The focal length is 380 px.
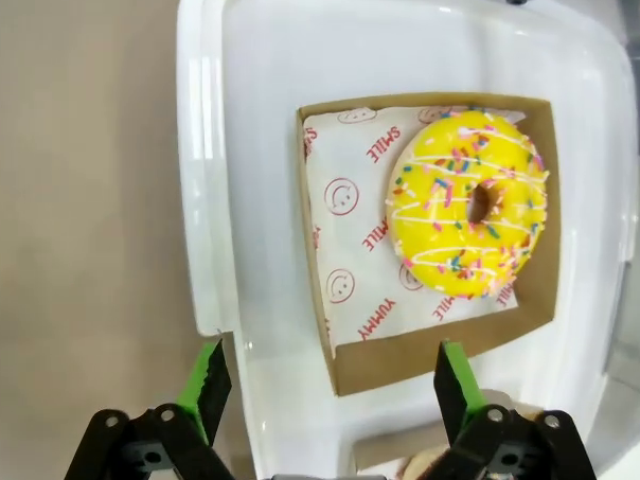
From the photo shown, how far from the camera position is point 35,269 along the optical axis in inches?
6.18

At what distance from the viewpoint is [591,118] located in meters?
0.219

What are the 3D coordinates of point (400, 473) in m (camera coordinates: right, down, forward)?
(0.049, 0.144, 0.202)

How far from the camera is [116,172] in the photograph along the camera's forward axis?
0.161 meters

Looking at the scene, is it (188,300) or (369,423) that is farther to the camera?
(369,423)

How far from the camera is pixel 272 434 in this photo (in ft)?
0.633

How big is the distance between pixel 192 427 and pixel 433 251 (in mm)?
122

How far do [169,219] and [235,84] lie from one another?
70 mm

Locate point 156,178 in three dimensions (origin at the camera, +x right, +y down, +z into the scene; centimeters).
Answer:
(-7.7, -2.9, 16.6)

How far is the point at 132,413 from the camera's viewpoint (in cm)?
18.2

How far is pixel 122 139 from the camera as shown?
159 mm

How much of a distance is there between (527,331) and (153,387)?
0.691ft

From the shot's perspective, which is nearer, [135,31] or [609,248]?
[135,31]

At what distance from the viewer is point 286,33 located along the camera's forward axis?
0.527ft

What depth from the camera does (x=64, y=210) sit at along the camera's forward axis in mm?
157

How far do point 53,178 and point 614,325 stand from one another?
0.398 metres

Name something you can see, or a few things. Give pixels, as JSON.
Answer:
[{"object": "open cardboard box", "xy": [429, 356]}]
